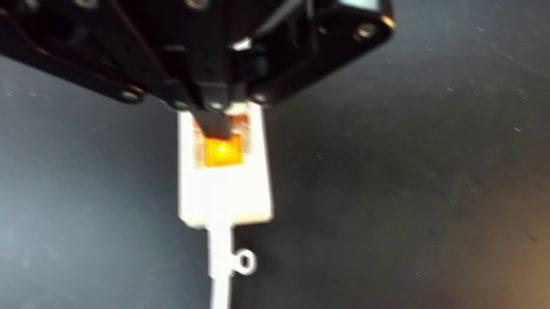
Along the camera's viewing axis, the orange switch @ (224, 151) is 175 millimetres out.
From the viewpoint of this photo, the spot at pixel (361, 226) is 205 millimetres away.
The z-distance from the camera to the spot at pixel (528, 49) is 266 millimetres.
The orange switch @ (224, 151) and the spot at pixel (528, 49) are 273 millimetres apart.
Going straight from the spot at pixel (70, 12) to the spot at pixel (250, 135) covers 114 millimetres.
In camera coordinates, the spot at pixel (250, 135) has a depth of 179 millimetres.
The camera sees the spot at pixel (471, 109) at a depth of 242 millimetres.
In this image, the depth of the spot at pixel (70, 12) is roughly 72 millimetres.
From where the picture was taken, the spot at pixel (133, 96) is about 121 millimetres away.
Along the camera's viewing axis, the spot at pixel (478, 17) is 277 millimetres out.
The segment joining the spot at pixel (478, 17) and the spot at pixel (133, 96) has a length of 298 millimetres.
